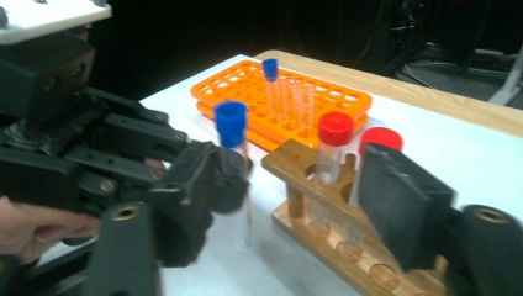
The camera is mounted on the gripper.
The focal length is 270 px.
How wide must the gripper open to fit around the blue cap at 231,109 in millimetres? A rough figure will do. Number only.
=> 14
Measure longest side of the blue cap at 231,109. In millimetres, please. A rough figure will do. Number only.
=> 22
